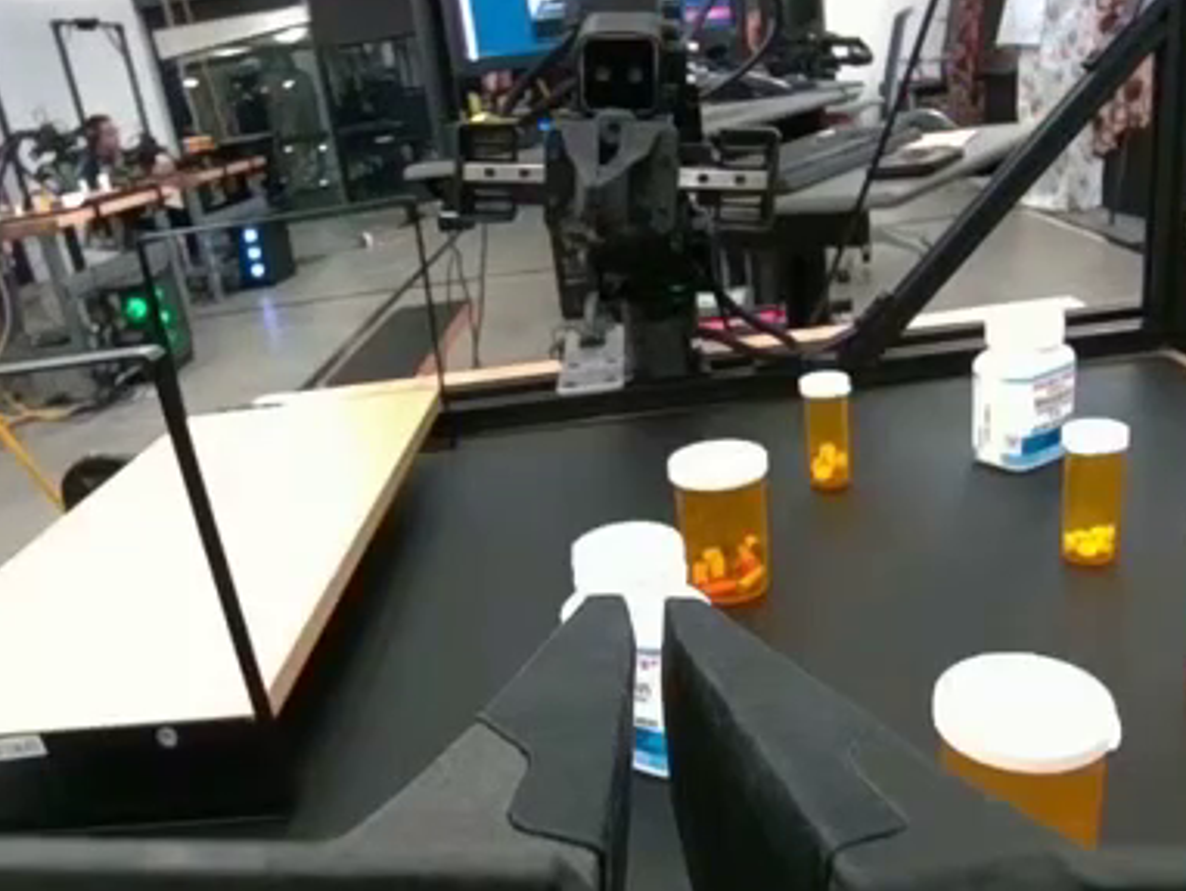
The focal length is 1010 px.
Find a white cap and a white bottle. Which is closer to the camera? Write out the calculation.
White cap: pixel (1023, 712), depth ≈ 26.3 cm
White bottle: pixel (1023, 370), depth ≈ 53.2 cm
Comparison: 26.3 < 53.2
Answer: white cap
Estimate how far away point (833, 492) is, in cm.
56.3
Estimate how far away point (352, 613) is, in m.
0.516
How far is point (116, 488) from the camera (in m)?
0.611
